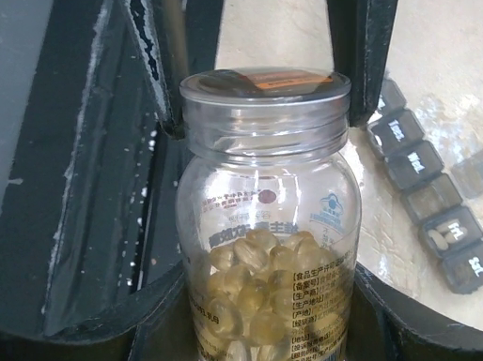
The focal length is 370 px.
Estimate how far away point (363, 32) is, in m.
0.08
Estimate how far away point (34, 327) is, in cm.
27.0
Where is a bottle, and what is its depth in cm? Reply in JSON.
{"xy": [270, 197], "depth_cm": 8.4}
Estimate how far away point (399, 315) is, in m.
0.08
